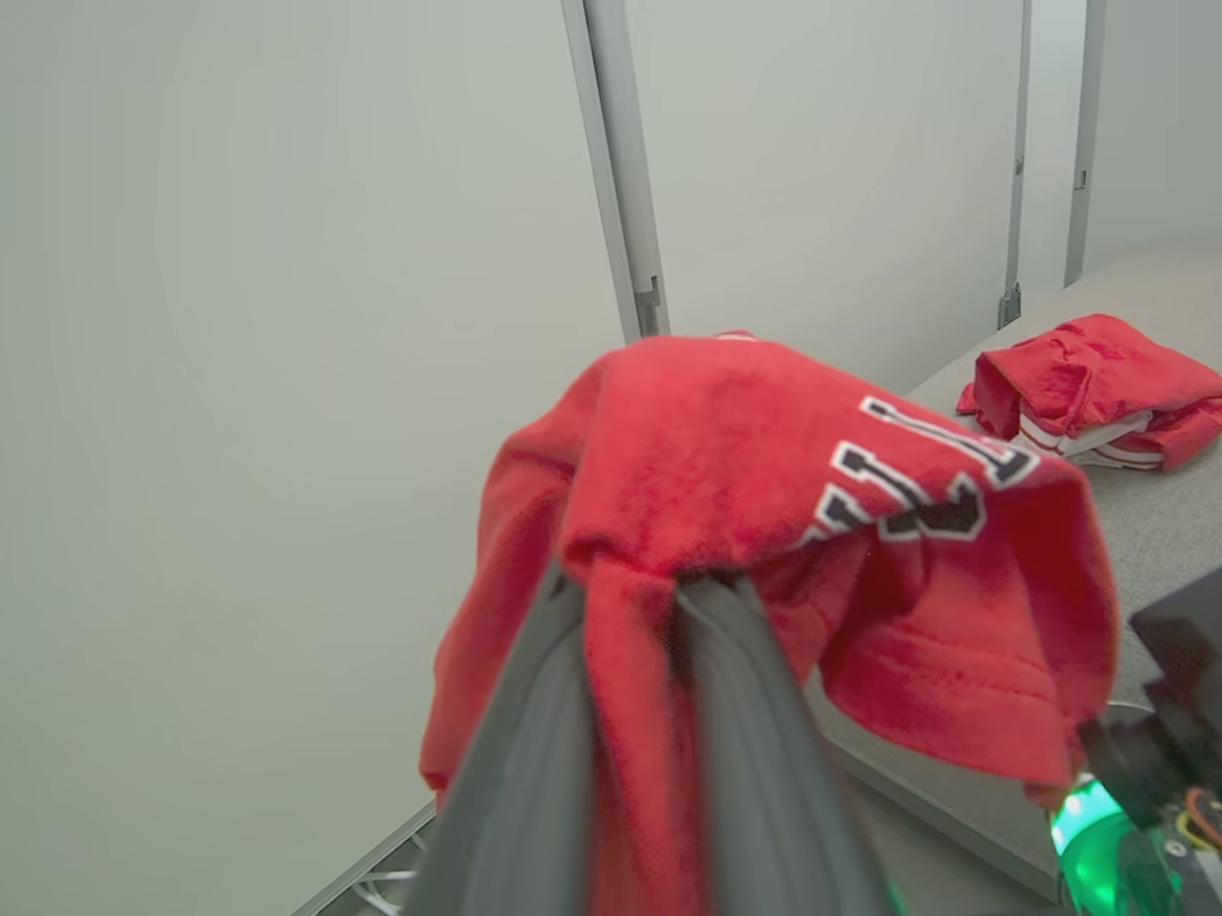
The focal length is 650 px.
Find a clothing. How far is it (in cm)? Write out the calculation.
Position in the image: (1090, 395)
Edges: (993, 351), (1214, 438)
Size in the image = sqrt((1214 - 993)^2 + (438 - 351)^2) = 238 px
Real size: about 16.2 cm
Depth = focal length * real size / size in the image = 650 * 16.2 / 238 = 44.2 cm
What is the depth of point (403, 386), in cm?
54.6
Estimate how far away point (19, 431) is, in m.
0.381
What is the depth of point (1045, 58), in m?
1.269
